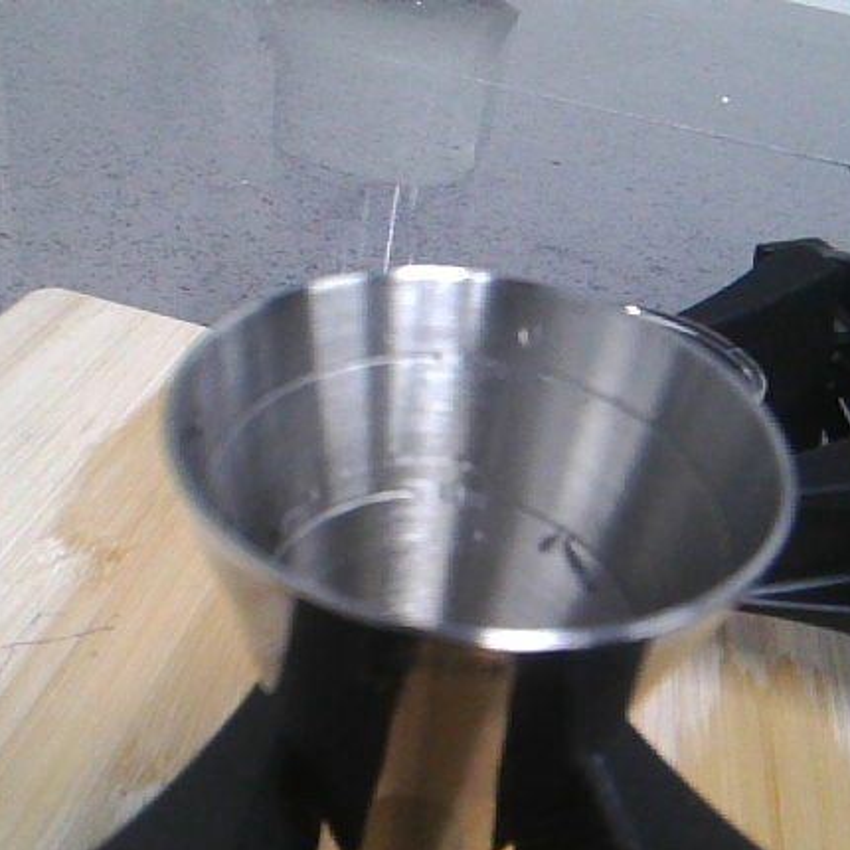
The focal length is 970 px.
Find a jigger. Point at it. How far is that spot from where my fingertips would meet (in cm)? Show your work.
Where the fingertips would meet: at (424, 712), depth ≈ 11.6 cm
Jigger: at (469, 483), depth ≈ 9.9 cm
Forward = object depth - fingertip depth = 9.9 - 11.6 = -1.7 cm
Right of the fingertips ≈ 0.5 cm
Down from the fingertips ≈ -2.8 cm
Straight-line distance = sqrt(forward^2 + right^2 + down^2) = sqrt((-1.7)^2 + 0.5^2 + (-2.8)^2) = 3.3 cm
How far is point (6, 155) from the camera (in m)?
0.41
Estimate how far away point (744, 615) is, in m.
0.24
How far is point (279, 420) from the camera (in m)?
0.09
